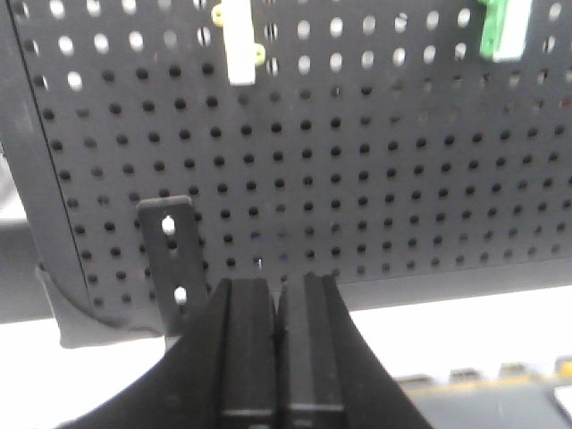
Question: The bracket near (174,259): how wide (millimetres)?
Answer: I'd estimate 30 mm.

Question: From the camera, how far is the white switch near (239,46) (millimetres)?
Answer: The white switch near (239,46) sits about 198 mm away.

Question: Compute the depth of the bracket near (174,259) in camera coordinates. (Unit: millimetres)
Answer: 253 mm.

